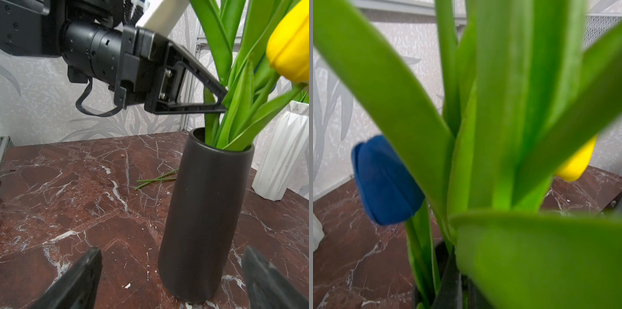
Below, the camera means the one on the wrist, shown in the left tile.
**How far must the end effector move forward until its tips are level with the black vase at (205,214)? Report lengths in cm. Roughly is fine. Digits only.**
7

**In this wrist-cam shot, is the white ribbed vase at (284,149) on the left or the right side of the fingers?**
right

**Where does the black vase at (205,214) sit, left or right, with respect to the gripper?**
right

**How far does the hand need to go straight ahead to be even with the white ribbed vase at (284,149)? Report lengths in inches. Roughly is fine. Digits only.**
12

